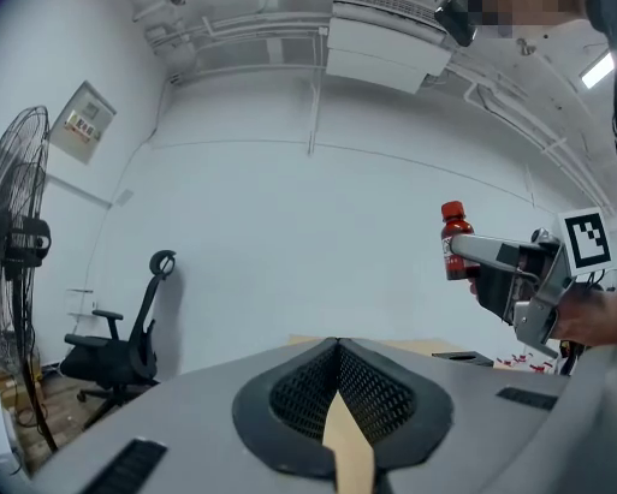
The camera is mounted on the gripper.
### The point at (431, 227) is how far from the camera? Tell me briefly.
About 45.6 in.

### The point at (369, 279) is how far from the bottle seen at (454, 228)? Tell me briefly.
Somewhere around 38.8 in.

### Under 100 in from the camera, the point at (365, 256)?
Yep

